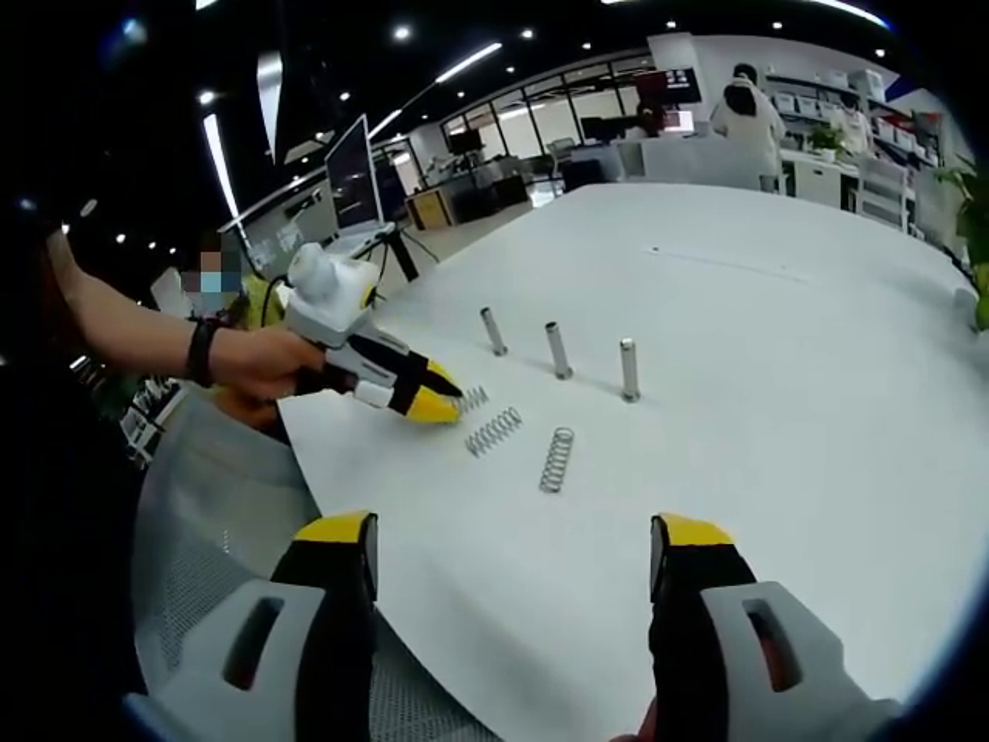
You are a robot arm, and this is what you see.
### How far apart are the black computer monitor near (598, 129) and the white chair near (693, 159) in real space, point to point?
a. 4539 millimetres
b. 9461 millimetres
a.

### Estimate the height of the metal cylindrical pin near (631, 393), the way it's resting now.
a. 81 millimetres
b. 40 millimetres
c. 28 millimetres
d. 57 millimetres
d.

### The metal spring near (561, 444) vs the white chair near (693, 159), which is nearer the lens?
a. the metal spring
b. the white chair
a.

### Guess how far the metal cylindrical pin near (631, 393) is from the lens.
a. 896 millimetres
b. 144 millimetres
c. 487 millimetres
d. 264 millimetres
d.

